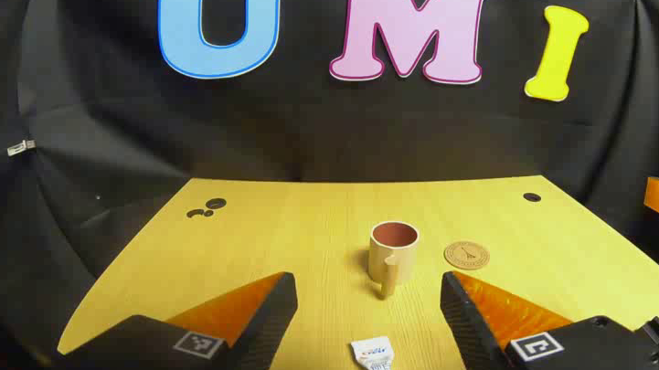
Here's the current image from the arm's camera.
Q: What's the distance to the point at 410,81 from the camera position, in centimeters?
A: 60.8 cm
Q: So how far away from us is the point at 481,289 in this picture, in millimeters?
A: 123 mm
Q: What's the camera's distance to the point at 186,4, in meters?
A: 0.484 m
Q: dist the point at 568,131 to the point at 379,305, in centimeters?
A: 79.8 cm
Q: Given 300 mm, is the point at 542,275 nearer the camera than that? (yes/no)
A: no
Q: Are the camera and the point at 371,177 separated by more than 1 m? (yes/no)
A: no
